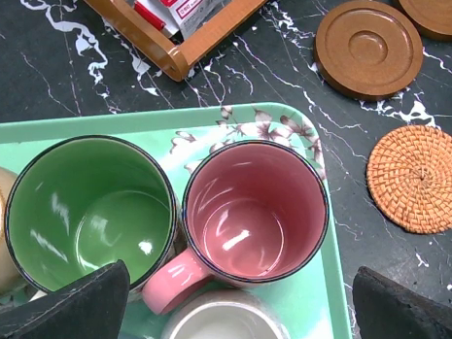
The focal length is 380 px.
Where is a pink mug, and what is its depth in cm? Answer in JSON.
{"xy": [255, 198], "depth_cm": 32.8}
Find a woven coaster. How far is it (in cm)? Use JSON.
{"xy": [421, 176], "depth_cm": 35.9}
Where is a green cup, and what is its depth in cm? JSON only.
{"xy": [92, 201], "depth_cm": 31.4}
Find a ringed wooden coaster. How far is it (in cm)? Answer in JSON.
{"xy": [442, 16], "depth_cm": 39.2}
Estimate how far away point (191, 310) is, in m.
0.241
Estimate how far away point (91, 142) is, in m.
0.237
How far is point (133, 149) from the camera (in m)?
0.234
